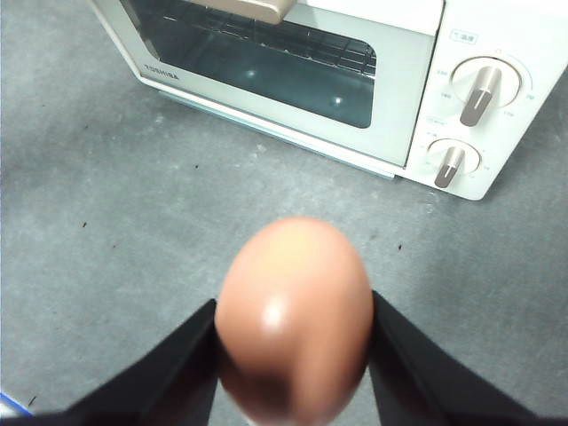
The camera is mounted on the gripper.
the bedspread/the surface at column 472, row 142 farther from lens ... bedspread not visible
deeper of the surface at column 117, row 79 and the egg ... surface at column 117, row 79
